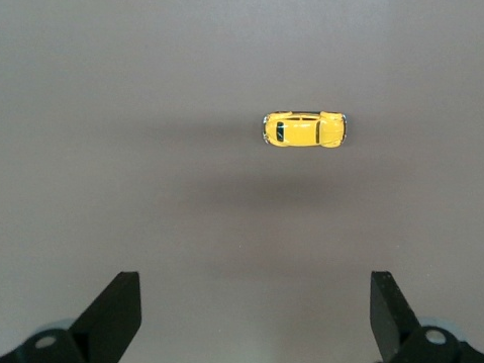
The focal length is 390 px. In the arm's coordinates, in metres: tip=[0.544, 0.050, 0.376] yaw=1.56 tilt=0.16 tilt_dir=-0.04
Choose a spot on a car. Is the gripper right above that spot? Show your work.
Car: at (304, 130)
Where the gripper would land: (274, 108)
Offset right in the picture ≈ 0.039 m
Offset up in the picture ≈ -0.024 m
Picture right, in the arm's axes = (cos(yaw), sin(yaw)) = (cos(1.56), sin(1.56)) = (0.011, 1.000)
Picture up, in the arm's axes = (-sin(yaw), cos(yaw)) = (-1.000, 0.011)
Move = offset right * picture right + offset up * picture up = 0.039 * (0.011, 1.000) + (-0.024) * (-1.000, 0.011) = (0.024, 0.039) m
New position = tip + move = (0.544, 0.050) + (0.024, 0.039) = (0.568, 0.089) m
Length of the move = sqrt(0.024^2 + 0.039^2) = 0.046 m
Lined up (within 0.02 m)? 0.046 >= 0.02, so no
